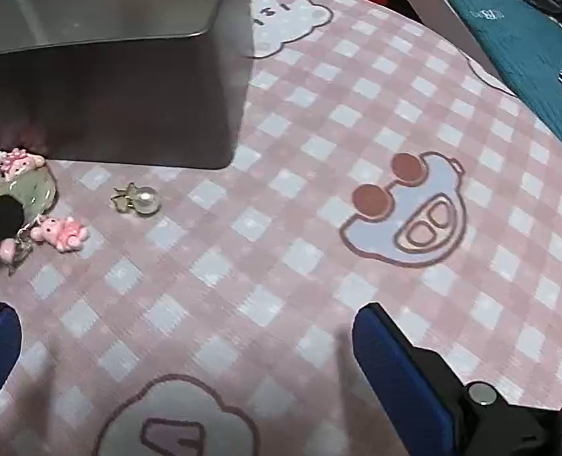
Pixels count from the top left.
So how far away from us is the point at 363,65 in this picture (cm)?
~21.1cm.
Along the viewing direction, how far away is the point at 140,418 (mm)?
~122mm.
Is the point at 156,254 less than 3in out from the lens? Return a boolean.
False
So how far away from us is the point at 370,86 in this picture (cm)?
~20.2cm.
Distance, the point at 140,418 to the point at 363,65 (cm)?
~19.7cm.
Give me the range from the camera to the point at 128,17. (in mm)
~201mm.
